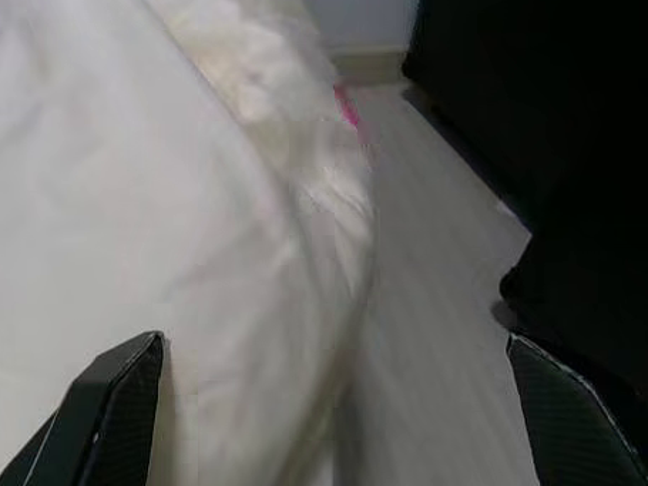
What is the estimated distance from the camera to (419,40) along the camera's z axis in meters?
0.949

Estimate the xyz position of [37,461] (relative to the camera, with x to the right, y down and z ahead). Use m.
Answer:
(-0.037, 0.028, 0.070)

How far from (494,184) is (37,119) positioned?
2.837 feet

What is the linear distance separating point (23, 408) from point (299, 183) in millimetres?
97

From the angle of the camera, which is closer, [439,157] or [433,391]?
[433,391]

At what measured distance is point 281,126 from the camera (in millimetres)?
180

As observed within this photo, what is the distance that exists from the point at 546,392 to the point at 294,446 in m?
0.051

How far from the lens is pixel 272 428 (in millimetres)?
112

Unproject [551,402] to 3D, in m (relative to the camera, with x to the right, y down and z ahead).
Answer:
(0.038, 0.026, 0.095)

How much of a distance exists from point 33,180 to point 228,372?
6.6 cm

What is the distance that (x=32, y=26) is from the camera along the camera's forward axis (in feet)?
0.581

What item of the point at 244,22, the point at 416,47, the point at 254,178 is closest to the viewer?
the point at 254,178

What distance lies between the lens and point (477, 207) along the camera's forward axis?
92.5 cm

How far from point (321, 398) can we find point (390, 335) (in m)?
0.620

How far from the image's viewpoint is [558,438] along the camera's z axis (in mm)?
91

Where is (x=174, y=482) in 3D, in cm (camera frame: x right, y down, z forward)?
(-2.7, 4.3, 9.9)

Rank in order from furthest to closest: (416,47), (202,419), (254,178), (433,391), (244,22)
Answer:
(416,47)
(433,391)
(244,22)
(254,178)
(202,419)

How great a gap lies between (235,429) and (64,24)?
0.144 m

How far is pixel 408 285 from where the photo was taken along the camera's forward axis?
2.639 ft

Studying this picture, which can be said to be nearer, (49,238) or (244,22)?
(49,238)

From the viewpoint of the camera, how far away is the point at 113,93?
0.510 feet

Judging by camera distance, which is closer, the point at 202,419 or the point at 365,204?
the point at 202,419

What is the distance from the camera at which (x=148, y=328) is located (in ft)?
0.372
